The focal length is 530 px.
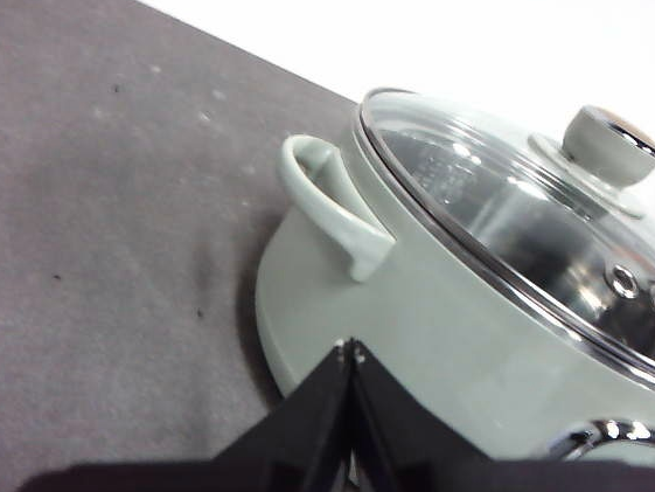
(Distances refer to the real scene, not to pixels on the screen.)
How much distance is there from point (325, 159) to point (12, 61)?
1.004 ft

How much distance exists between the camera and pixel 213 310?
1.007 feet

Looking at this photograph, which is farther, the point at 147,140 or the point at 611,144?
the point at 147,140

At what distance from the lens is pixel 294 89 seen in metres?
0.677

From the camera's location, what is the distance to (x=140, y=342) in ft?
0.872

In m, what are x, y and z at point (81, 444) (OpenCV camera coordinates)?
(-0.098, 0.079, 0.215)

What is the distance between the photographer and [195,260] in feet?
1.095

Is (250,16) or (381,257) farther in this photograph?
(250,16)

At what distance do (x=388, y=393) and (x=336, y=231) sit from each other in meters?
0.108

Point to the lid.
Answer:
[529, 228]

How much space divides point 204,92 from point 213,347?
331 millimetres

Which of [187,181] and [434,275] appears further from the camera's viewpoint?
[187,181]

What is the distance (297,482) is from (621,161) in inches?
9.20

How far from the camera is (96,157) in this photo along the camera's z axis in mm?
368

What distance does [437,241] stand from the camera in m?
0.194

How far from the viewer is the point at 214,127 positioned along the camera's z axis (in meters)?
0.488

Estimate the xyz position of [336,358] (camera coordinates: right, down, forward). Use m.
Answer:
(0.002, 0.025, 0.118)

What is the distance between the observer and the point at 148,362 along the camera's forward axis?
0.849 feet
